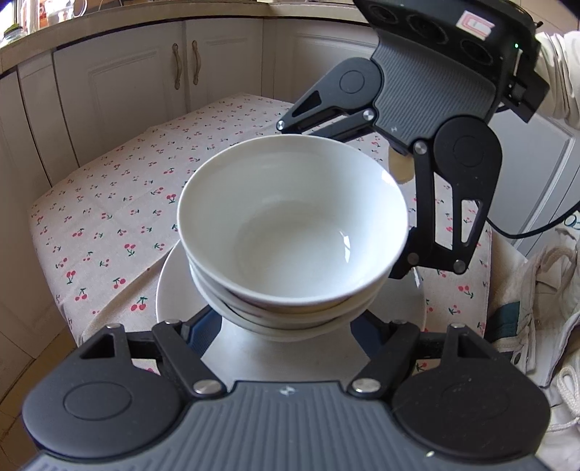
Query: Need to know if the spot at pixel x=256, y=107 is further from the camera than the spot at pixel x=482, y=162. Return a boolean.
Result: true
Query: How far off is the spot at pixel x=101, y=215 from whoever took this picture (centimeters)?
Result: 27.1 cm
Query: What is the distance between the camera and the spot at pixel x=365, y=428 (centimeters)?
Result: 4.4 cm
